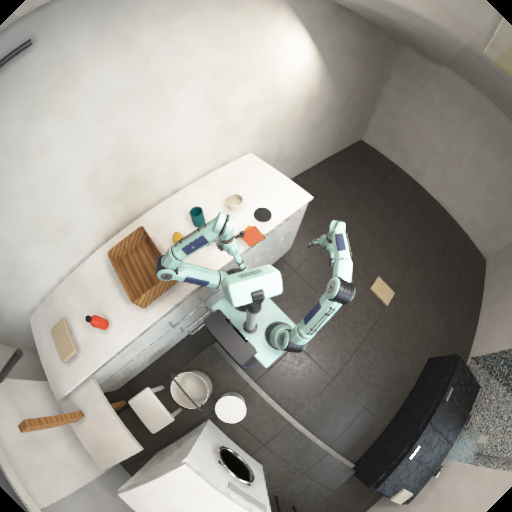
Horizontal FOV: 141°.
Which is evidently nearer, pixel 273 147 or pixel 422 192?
pixel 273 147

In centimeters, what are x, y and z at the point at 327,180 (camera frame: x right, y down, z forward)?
(121.1, -127.9, 321.9)

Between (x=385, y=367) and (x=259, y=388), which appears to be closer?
(x=259, y=388)

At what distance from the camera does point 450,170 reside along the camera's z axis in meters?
2.72

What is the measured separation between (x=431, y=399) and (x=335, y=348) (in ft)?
4.63

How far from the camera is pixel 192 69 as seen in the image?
938 mm

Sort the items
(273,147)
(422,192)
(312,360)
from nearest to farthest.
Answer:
(312,360)
(273,147)
(422,192)

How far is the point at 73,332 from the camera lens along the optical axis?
3.542 feet

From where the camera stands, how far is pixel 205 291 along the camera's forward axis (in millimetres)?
1499

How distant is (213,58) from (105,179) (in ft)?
3.72

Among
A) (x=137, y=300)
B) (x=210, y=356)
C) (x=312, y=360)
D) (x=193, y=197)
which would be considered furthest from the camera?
(x=312, y=360)

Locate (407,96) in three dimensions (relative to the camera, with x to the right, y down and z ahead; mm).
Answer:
(3057, -3218, 2490)

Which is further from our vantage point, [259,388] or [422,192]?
[422,192]

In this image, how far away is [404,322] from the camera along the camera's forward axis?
7.120ft

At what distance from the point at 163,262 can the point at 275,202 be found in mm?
1134

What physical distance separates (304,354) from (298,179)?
8.458ft

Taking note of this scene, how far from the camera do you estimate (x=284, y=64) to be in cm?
131.9

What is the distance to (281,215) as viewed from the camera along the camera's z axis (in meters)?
1.63

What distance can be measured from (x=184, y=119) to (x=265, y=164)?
93.1 cm

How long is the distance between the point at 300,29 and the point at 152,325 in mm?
2753

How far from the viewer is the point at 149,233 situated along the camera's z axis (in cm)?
149.9

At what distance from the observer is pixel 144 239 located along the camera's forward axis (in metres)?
1.45

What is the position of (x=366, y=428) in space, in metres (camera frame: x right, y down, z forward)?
(1.279, 1.997, 1.567)
